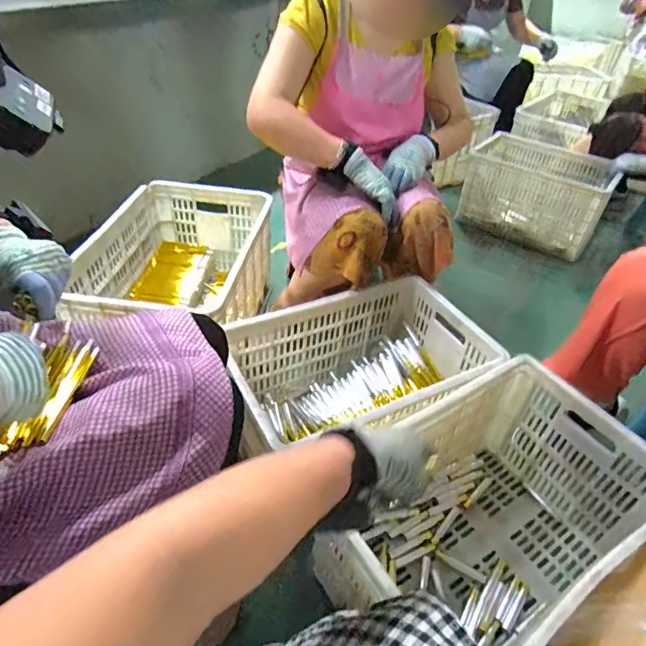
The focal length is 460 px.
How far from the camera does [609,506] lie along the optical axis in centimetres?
74.8

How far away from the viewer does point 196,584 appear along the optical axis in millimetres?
267

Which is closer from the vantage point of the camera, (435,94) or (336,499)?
(336,499)

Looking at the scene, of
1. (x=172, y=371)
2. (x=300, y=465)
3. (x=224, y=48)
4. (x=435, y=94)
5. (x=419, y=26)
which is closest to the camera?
(x=300, y=465)

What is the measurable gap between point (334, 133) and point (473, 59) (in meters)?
1.153

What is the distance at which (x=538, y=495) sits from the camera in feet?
2.812

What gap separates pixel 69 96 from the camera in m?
1.373

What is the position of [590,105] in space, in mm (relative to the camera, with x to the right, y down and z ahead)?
(1047, -849, 1810)

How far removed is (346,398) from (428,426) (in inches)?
10.41

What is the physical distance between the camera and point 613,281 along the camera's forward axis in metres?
0.690

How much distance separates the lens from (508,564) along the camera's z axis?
0.769 metres

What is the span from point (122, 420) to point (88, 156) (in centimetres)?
141.1

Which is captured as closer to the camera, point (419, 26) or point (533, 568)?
point (533, 568)

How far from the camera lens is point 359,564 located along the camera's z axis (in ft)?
1.841

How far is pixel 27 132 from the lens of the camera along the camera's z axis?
1.139 ft

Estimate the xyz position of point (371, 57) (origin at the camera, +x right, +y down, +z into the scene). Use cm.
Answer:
(9.3, -51.4, 89.6)

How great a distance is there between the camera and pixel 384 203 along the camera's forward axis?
34.99 inches

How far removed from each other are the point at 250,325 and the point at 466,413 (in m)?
0.412

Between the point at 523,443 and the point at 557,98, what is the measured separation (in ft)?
5.172

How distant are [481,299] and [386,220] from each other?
33.29 inches

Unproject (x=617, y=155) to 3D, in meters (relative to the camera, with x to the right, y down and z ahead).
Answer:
(0.891, -0.506, 1.403)

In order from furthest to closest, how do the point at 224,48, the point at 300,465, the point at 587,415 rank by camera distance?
1. the point at 224,48
2. the point at 587,415
3. the point at 300,465

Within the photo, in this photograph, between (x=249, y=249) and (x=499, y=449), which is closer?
(x=499, y=449)
